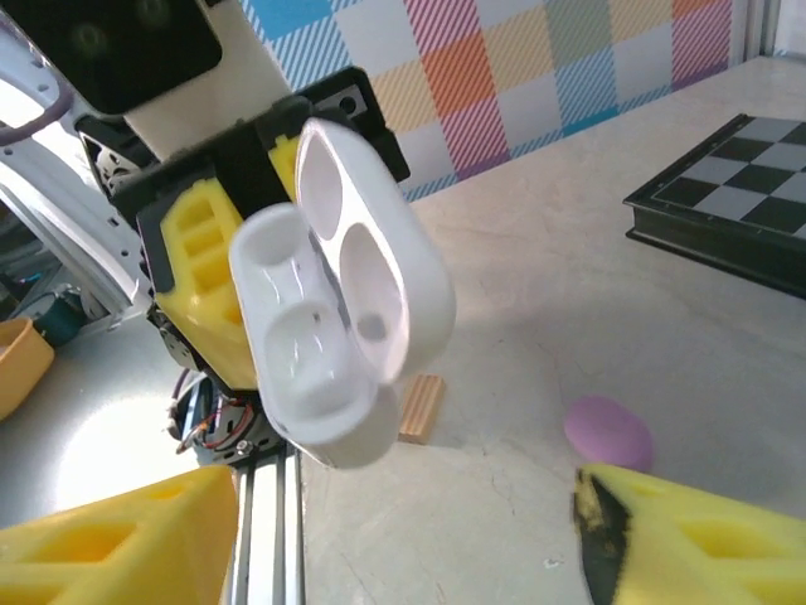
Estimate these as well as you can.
- Follow the gripper's pointing line: does it get within 2 cm of the white charging case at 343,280? Reply YES or NO.
- NO
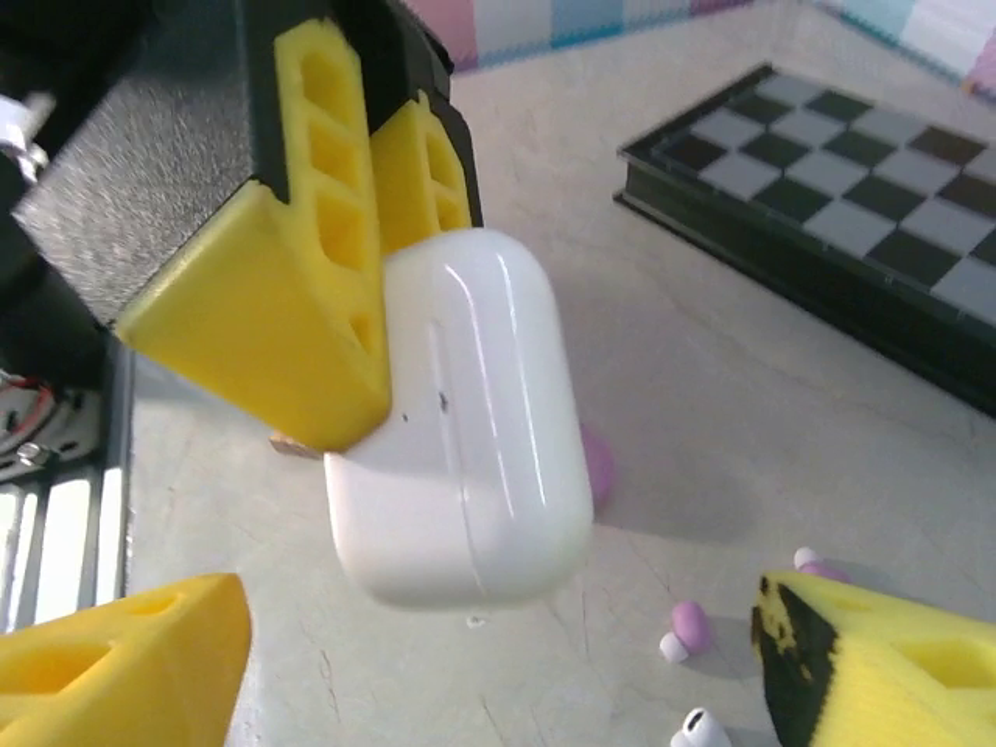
- Follow the gripper's pointing line: does it get within 4 cm of the white charging case at 461,501? Reply YES or NO.
- YES
